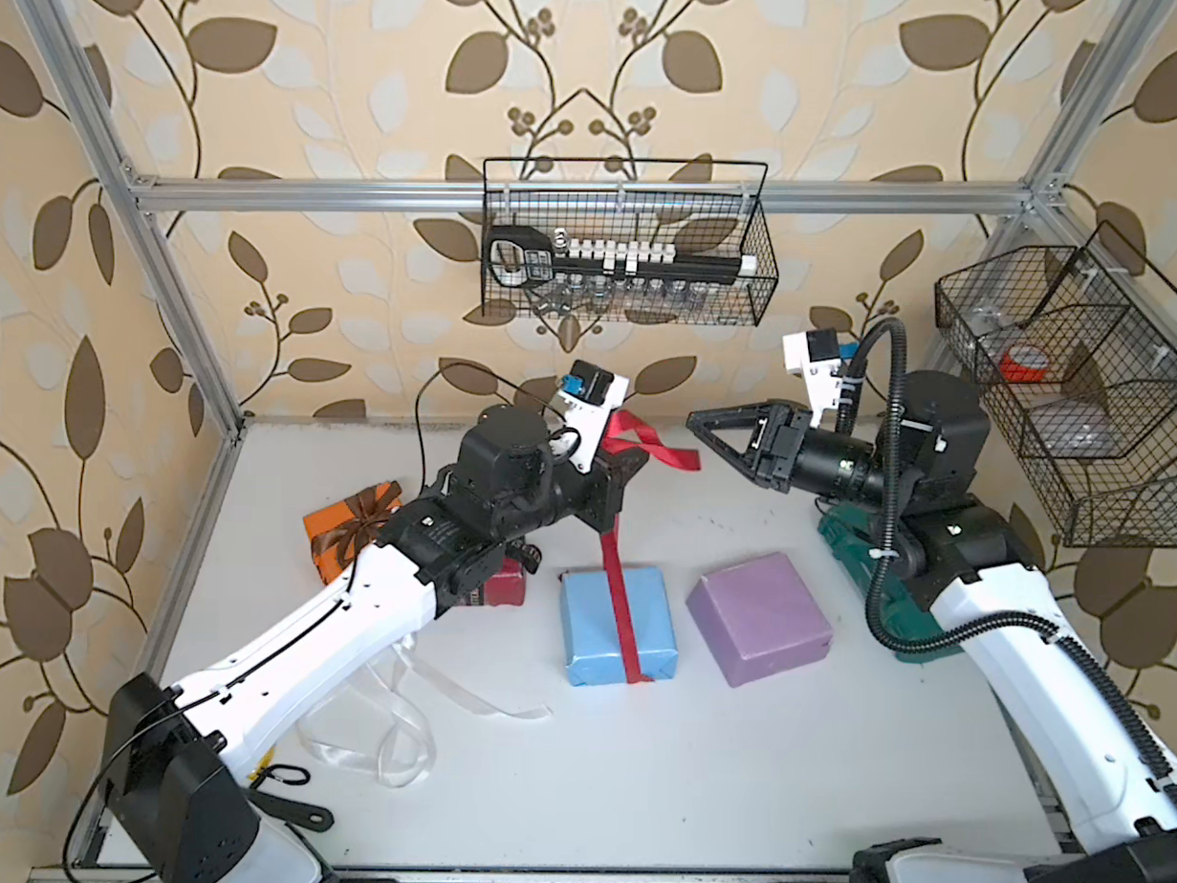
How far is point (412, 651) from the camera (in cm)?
95.1
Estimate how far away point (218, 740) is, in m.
0.422
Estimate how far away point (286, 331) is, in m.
1.120
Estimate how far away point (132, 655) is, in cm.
98.4
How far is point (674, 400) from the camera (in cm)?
122.6
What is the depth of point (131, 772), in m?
0.439
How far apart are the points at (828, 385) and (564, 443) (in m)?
0.240
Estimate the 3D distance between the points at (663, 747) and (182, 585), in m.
0.746
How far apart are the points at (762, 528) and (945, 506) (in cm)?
52.9
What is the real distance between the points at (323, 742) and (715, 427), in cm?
60.2
